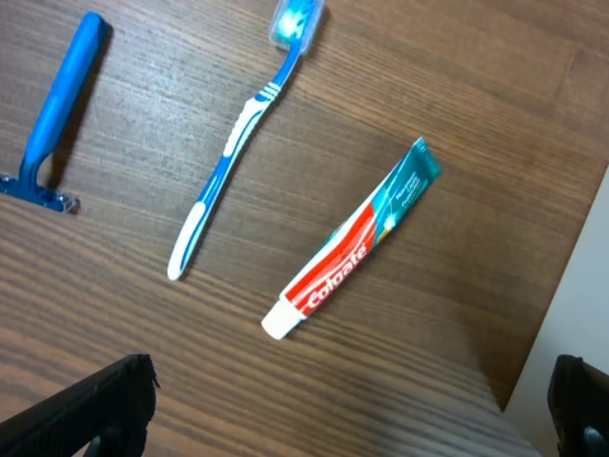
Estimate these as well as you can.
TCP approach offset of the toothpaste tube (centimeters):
14.5
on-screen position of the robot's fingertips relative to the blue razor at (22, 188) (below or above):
below
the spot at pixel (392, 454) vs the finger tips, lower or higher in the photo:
lower
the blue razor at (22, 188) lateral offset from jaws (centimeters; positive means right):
-18.2
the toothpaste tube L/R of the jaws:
right
